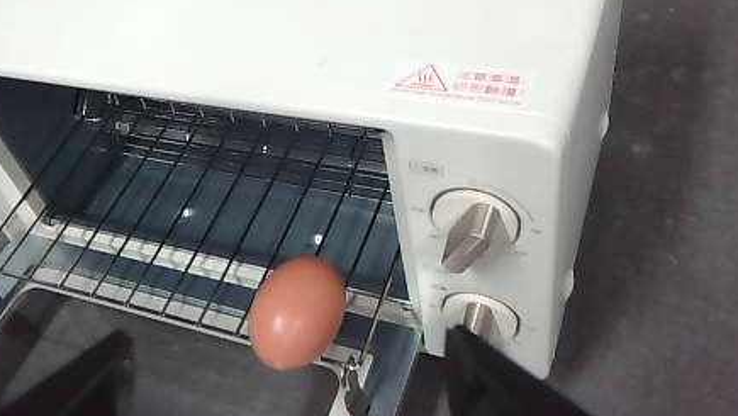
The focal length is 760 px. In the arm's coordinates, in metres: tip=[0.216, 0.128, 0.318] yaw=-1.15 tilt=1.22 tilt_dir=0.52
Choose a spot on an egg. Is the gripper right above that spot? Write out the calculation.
Egg: at (297, 308)
Going straight down, the gripper lands: below the picture
Error right in the picture: about -0.044 m
Error up in the picture: about 0.160 m
Picture right, in the arm's axes = (cos(yaw), sin(yaw)) = (cos(-1.15), sin(-1.15)) = (0.408, -0.913)
Picture up, in the arm's axes = (-sin(yaw), cos(yaw)) = (0.913, 0.408)
Move = error right * picture right + error up * picture up = -0.044 * (0.408, -0.913) + 0.160 * (0.913, 0.408) = (0.128, 0.105) m
Goal = tip + move = (0.216, 0.128) + (0.128, 0.105) = (0.344, 0.233) m
Length of the move = sqrt(0.128^2 + 0.105^2) = 0.166 m
Lined up (within 0.02 m)? 0.166 >= 0.02, so no
